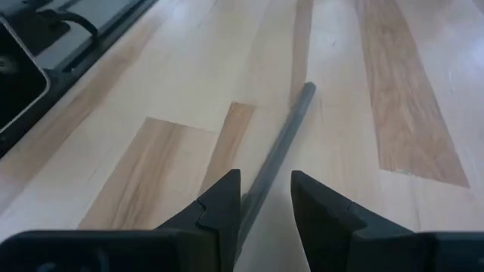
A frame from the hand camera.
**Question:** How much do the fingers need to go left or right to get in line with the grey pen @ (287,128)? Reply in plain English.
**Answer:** 0.6in to the right to line up with the grey pen @ (287,128).

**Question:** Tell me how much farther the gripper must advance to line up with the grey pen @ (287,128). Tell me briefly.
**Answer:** 1.5in along the approach axis.

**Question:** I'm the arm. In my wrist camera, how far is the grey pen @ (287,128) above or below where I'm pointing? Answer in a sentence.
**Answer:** Offset is 0.4in up.

